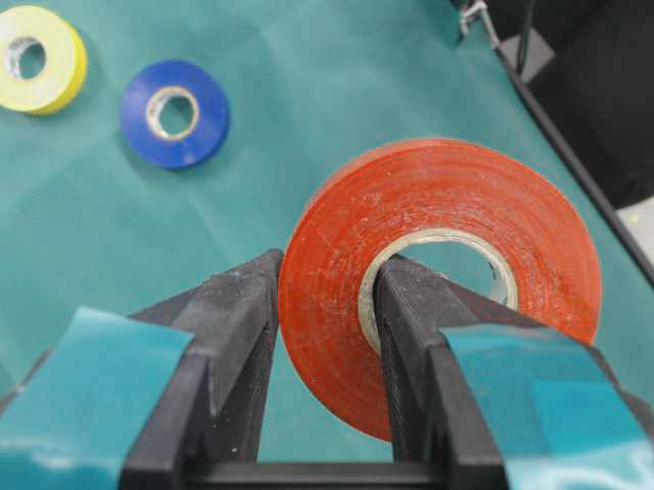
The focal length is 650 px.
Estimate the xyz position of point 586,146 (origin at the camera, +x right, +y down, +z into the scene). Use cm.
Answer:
(23.1, -8.6, 56.8)

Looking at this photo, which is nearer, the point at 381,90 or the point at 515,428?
the point at 515,428

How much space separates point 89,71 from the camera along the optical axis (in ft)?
1.584

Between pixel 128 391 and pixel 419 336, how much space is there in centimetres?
4.8

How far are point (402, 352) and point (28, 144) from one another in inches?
17.54

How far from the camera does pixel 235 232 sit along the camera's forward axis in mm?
472

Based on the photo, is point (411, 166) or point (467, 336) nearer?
point (467, 336)

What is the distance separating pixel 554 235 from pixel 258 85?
36.3 centimetres

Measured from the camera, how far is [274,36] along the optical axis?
47.1 centimetres

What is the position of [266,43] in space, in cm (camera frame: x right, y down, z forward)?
(-4.1, -14.7, 47.2)

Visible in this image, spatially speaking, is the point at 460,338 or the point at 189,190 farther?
the point at 189,190

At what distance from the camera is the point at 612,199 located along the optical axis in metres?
0.487

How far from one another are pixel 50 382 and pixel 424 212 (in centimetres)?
8.9

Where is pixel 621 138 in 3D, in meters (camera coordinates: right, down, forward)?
(0.273, -0.097, 0.592)

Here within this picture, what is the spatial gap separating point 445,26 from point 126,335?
0.424 m

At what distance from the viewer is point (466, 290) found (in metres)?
0.127

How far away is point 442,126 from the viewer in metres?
0.460

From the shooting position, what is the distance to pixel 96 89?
482 mm

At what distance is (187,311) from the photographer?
0.112m

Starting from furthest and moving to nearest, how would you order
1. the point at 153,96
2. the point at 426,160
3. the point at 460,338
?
1. the point at 153,96
2. the point at 426,160
3. the point at 460,338

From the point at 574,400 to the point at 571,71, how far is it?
65.8cm

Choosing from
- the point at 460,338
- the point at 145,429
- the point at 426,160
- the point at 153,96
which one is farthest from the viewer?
the point at 153,96

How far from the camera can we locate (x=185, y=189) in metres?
0.476
